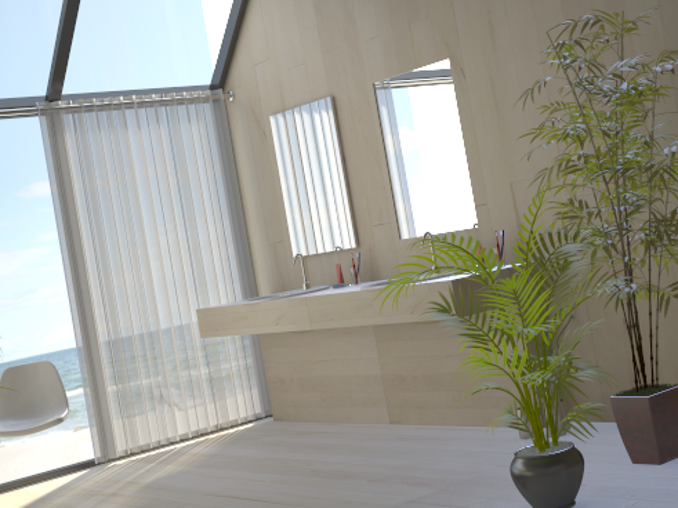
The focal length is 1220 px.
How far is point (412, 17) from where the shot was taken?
6284mm

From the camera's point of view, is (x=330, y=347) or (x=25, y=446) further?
(x=25, y=446)

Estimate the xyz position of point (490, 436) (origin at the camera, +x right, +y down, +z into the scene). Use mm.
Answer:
(719, 863, 5794)

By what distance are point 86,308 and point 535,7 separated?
127 inches

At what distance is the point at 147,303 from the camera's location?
7449 mm

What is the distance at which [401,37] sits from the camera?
20.9ft

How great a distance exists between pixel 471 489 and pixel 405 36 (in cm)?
259

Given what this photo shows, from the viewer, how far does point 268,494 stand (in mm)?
5459

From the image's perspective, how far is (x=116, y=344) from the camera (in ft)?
24.0

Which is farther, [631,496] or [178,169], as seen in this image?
[178,169]

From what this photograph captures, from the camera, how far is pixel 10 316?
17069mm

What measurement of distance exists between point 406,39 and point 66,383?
472 inches

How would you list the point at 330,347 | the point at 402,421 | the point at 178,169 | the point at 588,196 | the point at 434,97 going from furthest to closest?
the point at 178,169 > the point at 330,347 > the point at 402,421 > the point at 434,97 > the point at 588,196

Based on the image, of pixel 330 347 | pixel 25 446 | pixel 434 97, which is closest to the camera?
pixel 434 97

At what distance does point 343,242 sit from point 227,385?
1.29m

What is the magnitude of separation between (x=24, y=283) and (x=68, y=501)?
37.1 feet

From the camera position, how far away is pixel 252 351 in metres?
7.76

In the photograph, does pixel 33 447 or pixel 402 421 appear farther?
pixel 33 447

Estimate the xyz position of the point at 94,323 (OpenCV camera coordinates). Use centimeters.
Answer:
(-138, 39, 721)

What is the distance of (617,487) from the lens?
14.2 feet

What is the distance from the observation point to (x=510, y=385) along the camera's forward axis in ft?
19.3

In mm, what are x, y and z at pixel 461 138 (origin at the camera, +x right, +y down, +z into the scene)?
(618, -581, 6113)

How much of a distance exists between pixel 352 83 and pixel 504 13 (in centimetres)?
129
